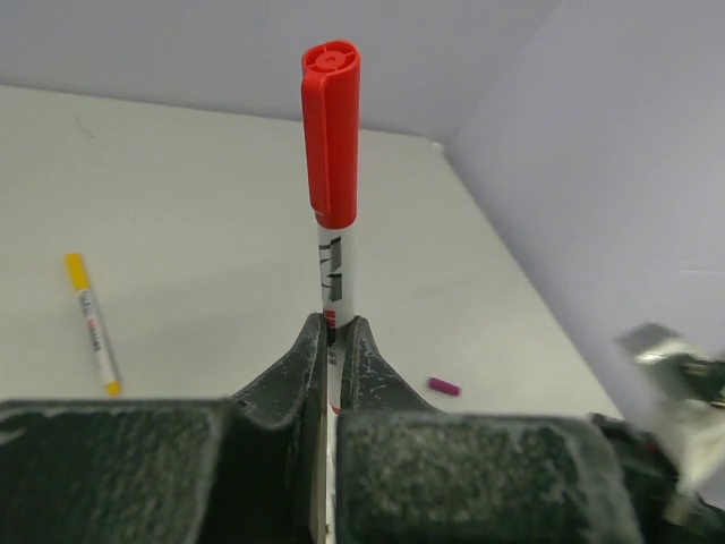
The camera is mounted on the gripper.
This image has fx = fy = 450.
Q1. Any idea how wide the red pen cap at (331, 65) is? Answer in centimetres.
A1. 1.2 cm

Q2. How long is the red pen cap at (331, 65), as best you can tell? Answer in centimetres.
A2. 4.3 cm

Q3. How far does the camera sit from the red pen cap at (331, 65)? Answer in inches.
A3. 3.5 in

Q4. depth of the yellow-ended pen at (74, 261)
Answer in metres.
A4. 0.398 m

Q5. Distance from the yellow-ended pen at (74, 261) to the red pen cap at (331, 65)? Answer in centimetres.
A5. 40.1 cm

